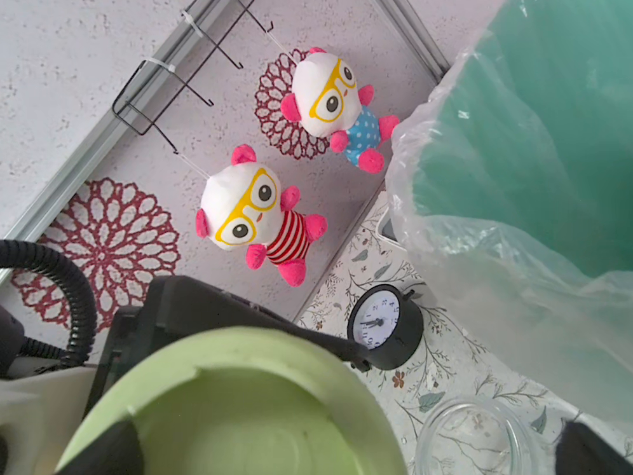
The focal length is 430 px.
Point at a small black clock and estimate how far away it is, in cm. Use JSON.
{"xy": [386, 318], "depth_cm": 50.8}
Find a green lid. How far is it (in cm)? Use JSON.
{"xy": [225, 470], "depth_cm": 8.7}
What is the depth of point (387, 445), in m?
0.09
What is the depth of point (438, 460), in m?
0.41
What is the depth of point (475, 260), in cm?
15.6
